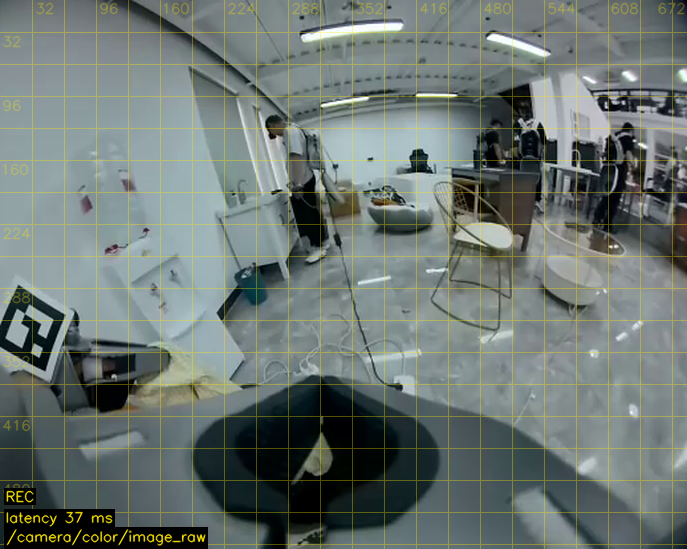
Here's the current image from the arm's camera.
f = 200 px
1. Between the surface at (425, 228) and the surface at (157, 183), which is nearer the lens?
The surface at (157, 183)
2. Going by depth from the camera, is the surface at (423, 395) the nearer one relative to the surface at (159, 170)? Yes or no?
Yes
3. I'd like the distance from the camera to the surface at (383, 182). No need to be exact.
About 5037 mm
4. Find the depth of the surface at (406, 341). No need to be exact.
About 1022 mm
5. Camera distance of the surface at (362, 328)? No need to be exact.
About 1164 mm
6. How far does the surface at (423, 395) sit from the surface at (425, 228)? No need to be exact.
About 2131 mm
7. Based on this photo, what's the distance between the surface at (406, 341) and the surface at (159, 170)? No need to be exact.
About 1858 mm
